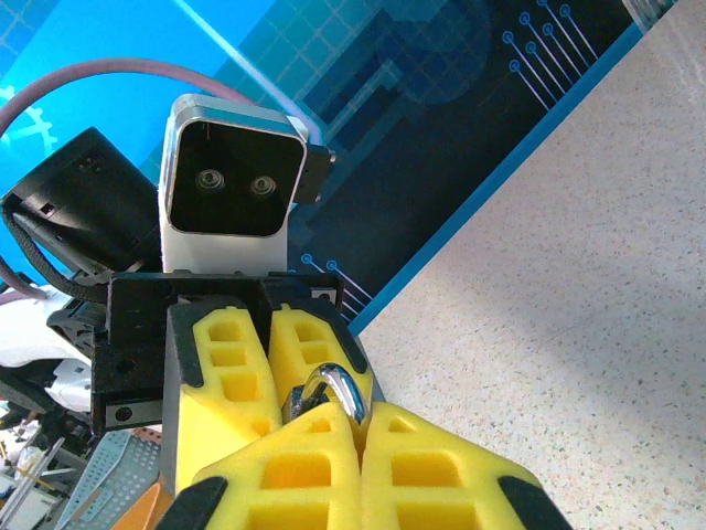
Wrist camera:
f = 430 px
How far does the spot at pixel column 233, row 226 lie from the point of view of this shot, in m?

around 0.156 m

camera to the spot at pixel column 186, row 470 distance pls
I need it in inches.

around 4.4 in

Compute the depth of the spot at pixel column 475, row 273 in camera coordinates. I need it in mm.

around 552 mm

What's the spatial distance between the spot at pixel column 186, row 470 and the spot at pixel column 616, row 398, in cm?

around 31.2 cm

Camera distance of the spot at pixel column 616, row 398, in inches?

around 12.3 in

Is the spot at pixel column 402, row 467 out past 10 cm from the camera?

nope

